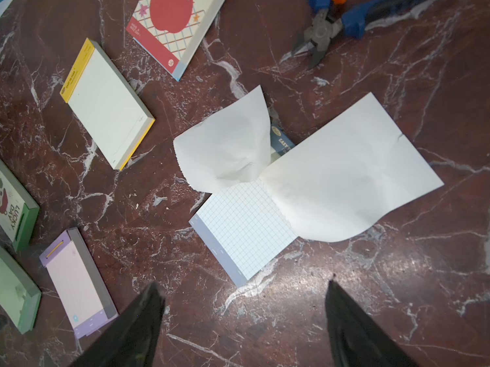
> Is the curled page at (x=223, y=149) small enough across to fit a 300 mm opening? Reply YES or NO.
YES
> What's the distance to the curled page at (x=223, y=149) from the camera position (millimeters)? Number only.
235
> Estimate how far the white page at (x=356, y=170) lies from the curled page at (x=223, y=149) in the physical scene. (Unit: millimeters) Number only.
130
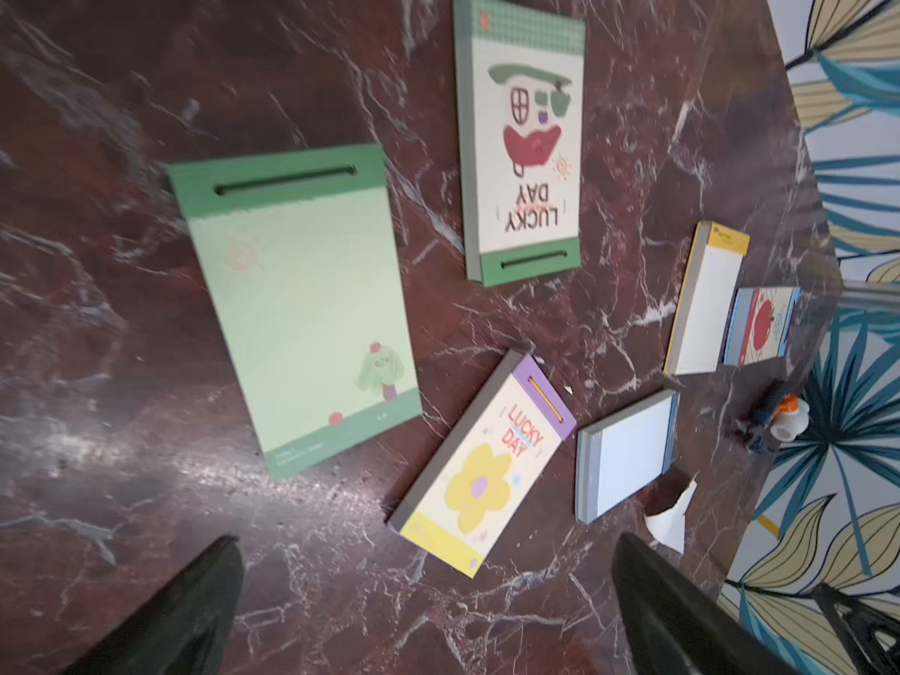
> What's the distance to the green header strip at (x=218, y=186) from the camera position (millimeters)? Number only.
152
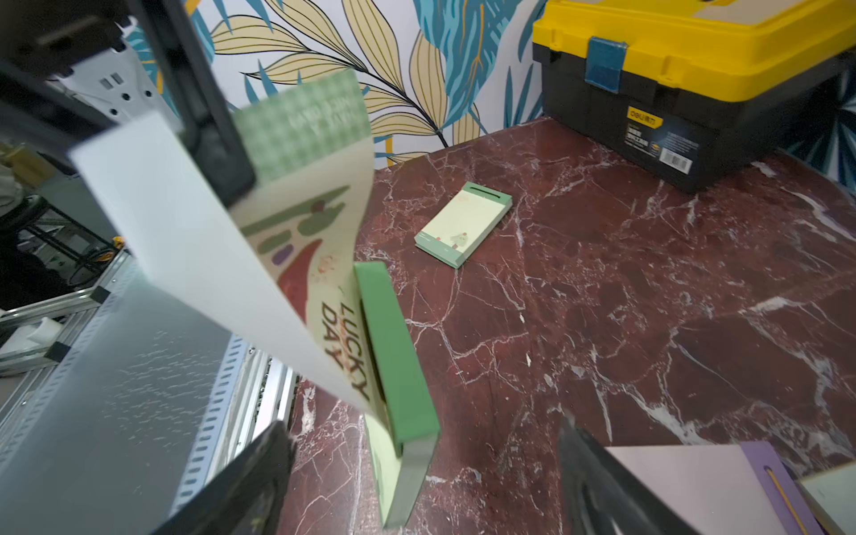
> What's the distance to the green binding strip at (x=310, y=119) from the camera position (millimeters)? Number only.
70
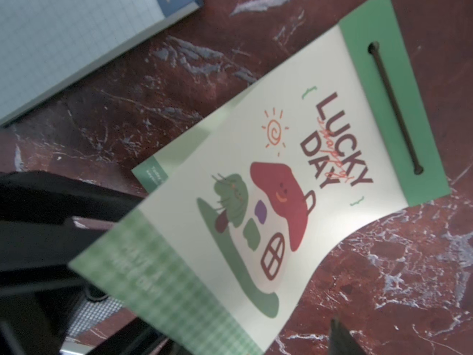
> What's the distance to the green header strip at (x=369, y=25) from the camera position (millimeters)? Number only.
99
